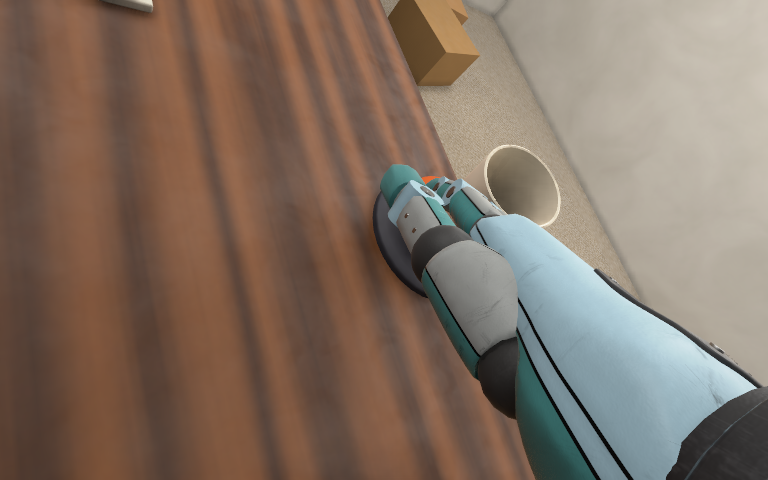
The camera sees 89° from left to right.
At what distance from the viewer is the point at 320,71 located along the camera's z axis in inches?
14.70

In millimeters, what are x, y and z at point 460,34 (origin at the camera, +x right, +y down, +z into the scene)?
(375, -1007, 1914)

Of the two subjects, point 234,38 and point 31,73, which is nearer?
point 31,73

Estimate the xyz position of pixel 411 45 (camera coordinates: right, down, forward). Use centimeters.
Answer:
(13.1, -92.4, 185.5)

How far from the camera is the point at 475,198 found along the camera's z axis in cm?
16.1

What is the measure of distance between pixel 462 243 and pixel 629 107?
2.74m

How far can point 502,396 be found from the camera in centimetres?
9.1

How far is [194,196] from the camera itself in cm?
25.1

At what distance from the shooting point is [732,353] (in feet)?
6.75

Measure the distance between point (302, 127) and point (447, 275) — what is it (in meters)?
0.26

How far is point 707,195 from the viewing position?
2077mm

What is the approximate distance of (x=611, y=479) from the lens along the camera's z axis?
62mm

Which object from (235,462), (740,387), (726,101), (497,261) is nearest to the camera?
(740,387)

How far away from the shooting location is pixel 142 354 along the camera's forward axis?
0.656 ft

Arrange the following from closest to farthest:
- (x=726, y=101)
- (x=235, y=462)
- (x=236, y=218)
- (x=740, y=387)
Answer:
1. (x=740, y=387)
2. (x=235, y=462)
3. (x=236, y=218)
4. (x=726, y=101)

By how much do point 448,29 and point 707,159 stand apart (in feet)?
5.02

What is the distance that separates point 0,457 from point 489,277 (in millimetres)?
207

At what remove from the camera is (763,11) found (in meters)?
1.86

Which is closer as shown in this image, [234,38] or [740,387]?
[740,387]

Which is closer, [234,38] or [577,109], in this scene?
[234,38]

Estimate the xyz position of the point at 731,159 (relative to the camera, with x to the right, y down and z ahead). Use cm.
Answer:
(177.2, -41.1, 199.2)

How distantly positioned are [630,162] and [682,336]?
2713 millimetres

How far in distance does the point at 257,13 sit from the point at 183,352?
0.30 metres
